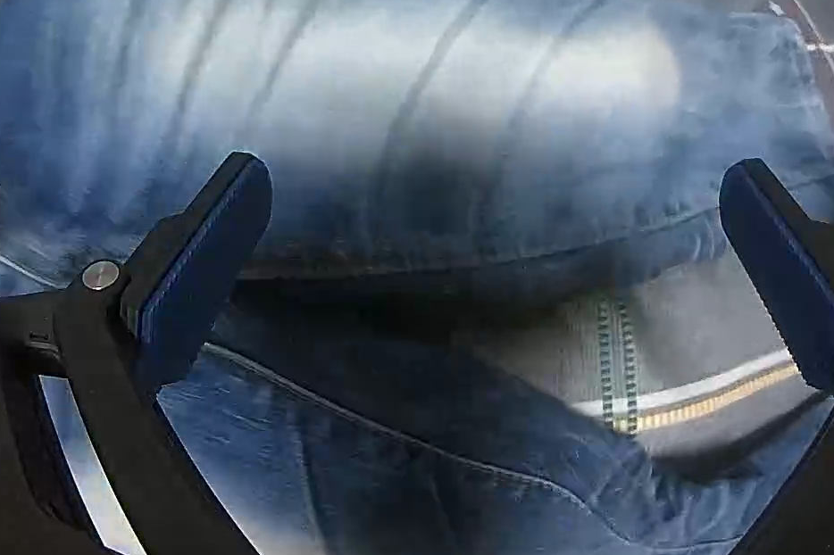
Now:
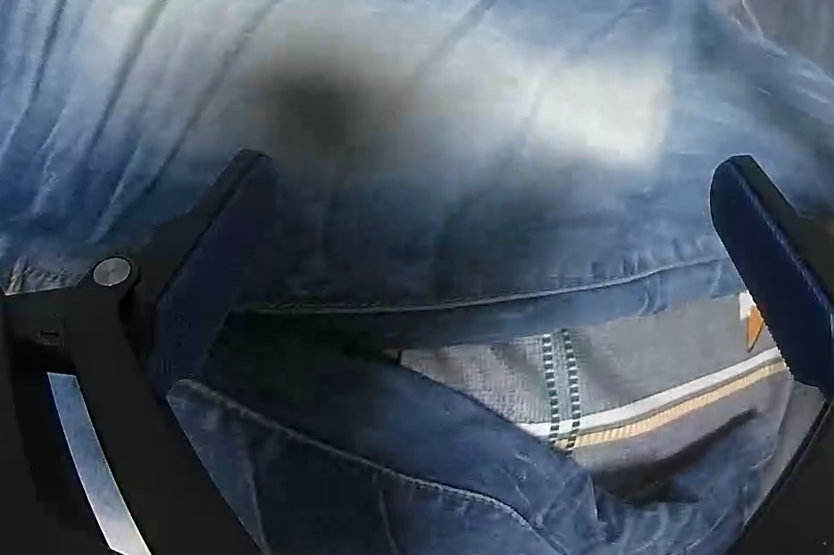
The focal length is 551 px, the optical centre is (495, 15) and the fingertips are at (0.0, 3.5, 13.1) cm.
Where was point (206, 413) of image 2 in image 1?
[257, 387]
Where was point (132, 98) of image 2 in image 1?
[190, 120]
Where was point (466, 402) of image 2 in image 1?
[514, 383]
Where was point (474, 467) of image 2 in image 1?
[525, 448]
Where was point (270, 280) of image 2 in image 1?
[312, 248]
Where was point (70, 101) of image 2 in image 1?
[137, 127]
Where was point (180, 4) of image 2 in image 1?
[222, 40]
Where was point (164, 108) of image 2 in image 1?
[218, 125]
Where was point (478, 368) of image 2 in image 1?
[528, 348]
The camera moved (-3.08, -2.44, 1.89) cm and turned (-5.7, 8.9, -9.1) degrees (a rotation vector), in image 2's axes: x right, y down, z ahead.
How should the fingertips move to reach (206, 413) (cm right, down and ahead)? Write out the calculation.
Match in image 1: (257, 387)
Lens distortion: too large to triangulate
Estimated depth ≈ 11.4 cm
Right of the camera ≈ -8.5 cm
Down from the camera ≈ 11.8 cm
From the fingertips = (right, down, depth) − fingertips = (-8.5, 11.8, 11.4) − (0.0, 3.5, 13.1) = (-8.5, 8.3, -1.7) cm
Between the fingers? no
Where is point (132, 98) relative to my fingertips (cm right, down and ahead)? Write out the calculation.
Match in image 1: (190, 120)
Lens distortion: large, but it mostly cancels out here
Corrected for the turn = (190, 120) rotated by (5.7, -8.9, 9.1) degrees = (61, 11)
Shift in y = 11 − 98 = -87 px
Pixels from centre = 11 − 15 = -4 px
Depth = (focal length × move down − pixels from centre × move ahead) / shift = (551 × (-2.44) − (-4) × 1.89) / (-87) = (-1344.44 − (-7.56)) / (-87) = -1336.88 / (-87) = 15.4 cm
Right of the camera ≈ -12.2 cm
Down from the camera ≈ 2.8 cm
From the fingertips = (right, down, depth) − fingertips = (-12.2, 2.8, 15.4) − (0.0, 3.5, 13.1) = (-12.2, -0.7, 2.3) cm
Between the fingers? no
